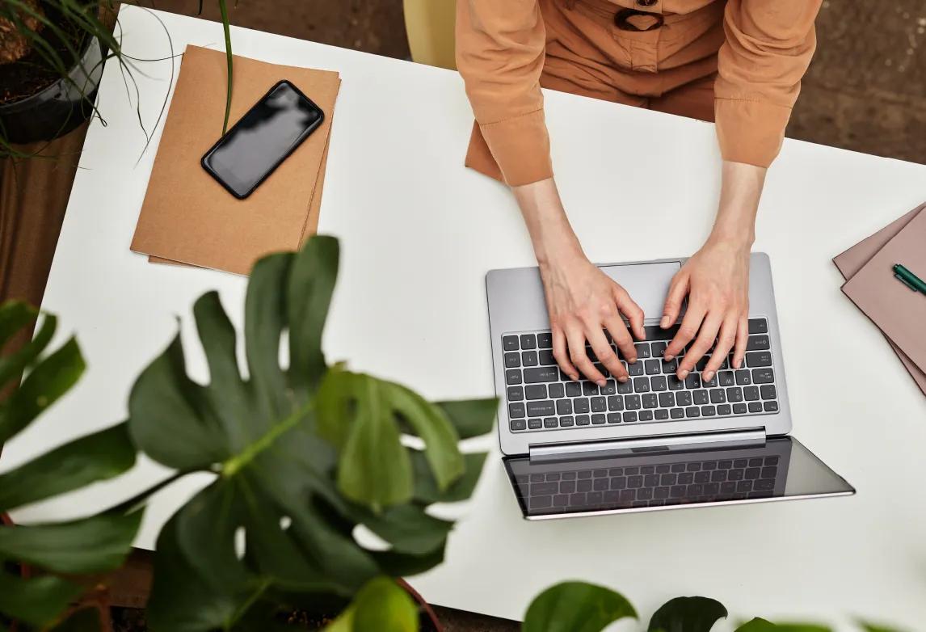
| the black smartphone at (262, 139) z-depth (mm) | 1239 |
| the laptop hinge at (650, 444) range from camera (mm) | 1189 |
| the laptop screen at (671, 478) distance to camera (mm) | 1147 |
